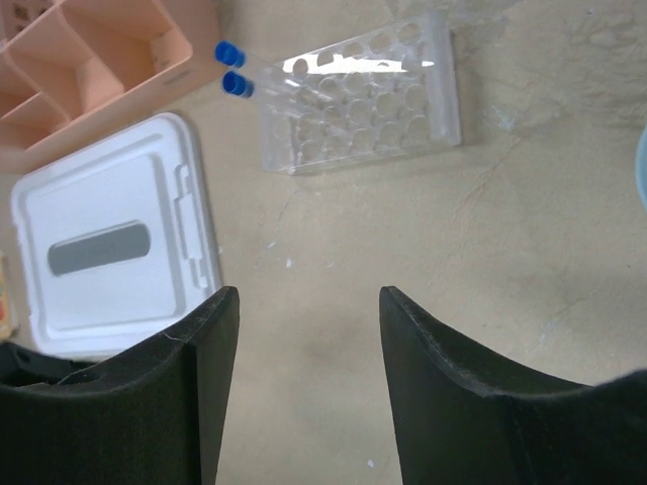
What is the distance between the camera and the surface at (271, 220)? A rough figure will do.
Looks like 357 millimetres.
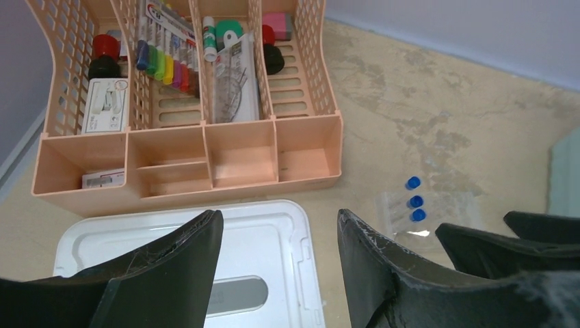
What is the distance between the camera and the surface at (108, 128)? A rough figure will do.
Looks like 362 millimetres.
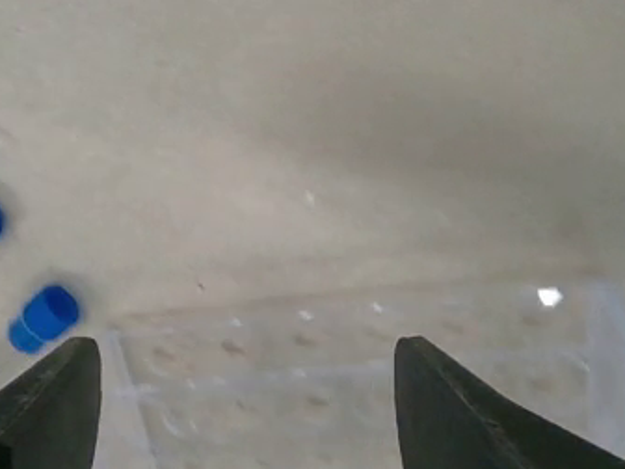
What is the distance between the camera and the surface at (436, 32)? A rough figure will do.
Looks like 179 millimetres.
